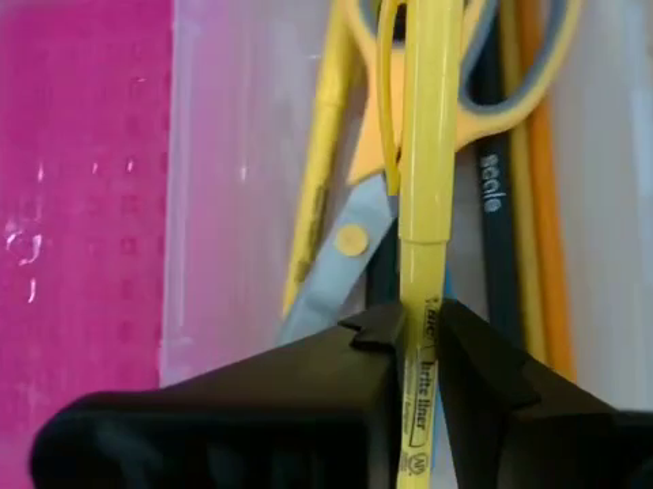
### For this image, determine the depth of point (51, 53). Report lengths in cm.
21 cm

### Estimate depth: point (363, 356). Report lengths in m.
0.07 m

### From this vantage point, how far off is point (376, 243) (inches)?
5 in

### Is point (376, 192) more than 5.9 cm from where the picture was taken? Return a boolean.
true

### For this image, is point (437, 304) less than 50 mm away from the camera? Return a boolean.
false

